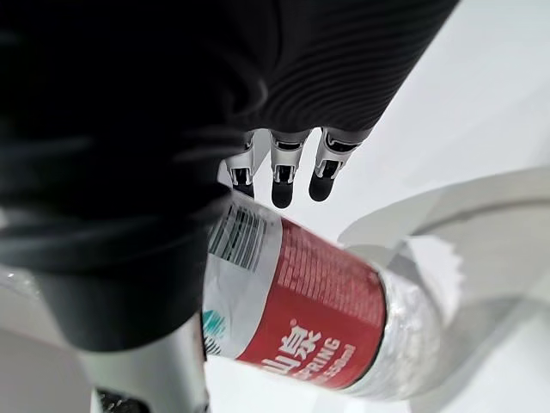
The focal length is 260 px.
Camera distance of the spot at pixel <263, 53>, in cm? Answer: About 4.6cm from the camera.
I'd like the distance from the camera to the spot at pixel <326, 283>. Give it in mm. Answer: 103mm, roughly.
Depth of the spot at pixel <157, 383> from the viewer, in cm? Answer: Its depth is about 6.5cm.
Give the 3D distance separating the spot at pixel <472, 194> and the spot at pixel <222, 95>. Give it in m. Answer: Roughly 0.146m.
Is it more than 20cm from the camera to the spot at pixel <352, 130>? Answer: No
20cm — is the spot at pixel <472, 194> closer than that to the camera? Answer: Yes
